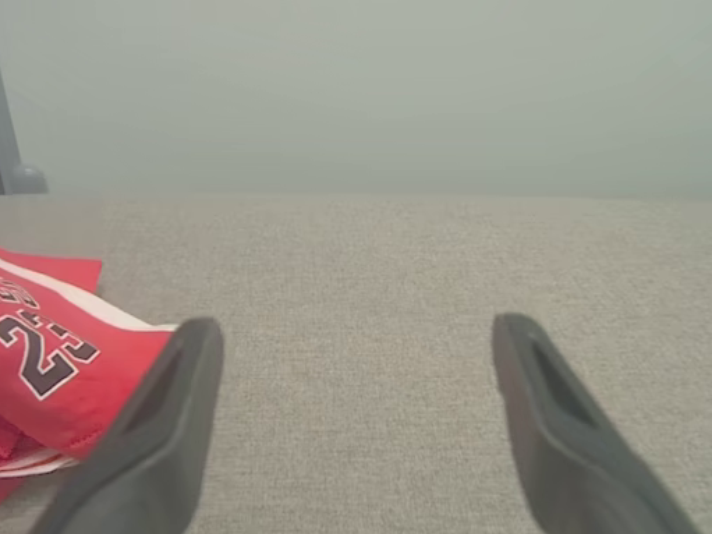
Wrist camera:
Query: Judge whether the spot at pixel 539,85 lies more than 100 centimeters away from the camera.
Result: No
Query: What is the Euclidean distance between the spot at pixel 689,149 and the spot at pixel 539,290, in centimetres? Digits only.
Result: 54.0
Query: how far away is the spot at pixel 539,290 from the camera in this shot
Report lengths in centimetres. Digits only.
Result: 38.2
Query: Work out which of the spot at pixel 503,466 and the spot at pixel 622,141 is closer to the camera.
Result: spot at pixel 503,466
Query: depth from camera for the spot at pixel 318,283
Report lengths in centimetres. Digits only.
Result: 38.2
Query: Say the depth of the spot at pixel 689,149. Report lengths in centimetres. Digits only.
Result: 81.0
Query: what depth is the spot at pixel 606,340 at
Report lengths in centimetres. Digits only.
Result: 34.4
